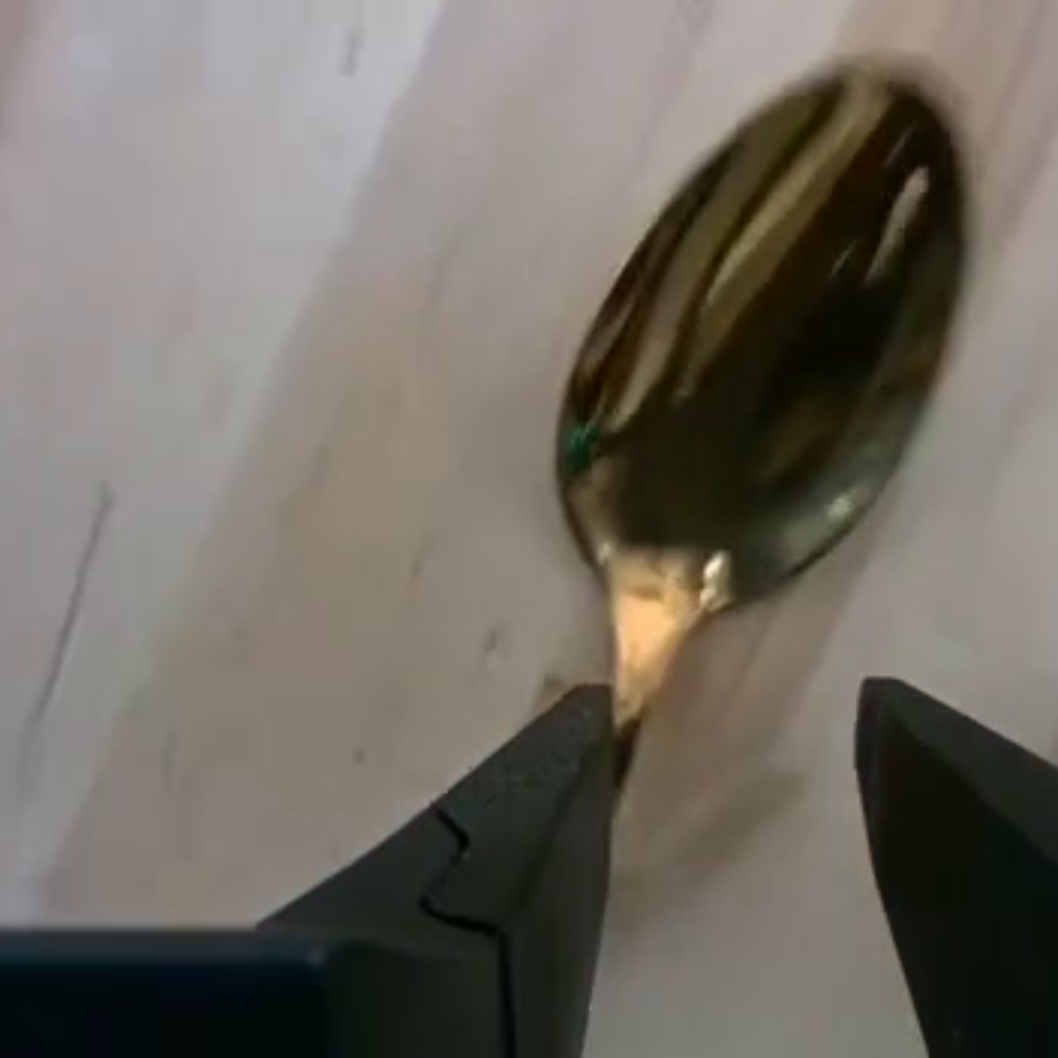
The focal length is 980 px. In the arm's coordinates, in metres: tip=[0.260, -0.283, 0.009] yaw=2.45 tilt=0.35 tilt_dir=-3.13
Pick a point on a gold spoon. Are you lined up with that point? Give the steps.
Gold spoon: pixel (755, 365)
Where the gripper would land: (691, 682)
Offset right in the picture ≈ 0.004 m
Offset up in the picture ≈ 0.040 m
Picture right, in the arm's axes = (cos(yaw), sin(yaw)) = (cos(2.45), sin(2.45)) = (-0.770, 0.638)
Picture up, in the arm's axes = (-sin(yaw), cos(yaw)) = (-0.638, -0.770)
Move = offset right · picture right + offset up · picture up = 0.004 · (-0.770, 0.638) + 0.040 · (-0.638, -0.770) = (-0.029, -0.028) m
Goal = tip + move = (0.260, -0.283) + (-0.029, -0.028) = (0.231, -0.311) m
Distance to move = √((-0.029)² + (-0.028)²) = 0.040 m
Lined up (within 0.02 m)? 0.040 ≥ 0.02, so no
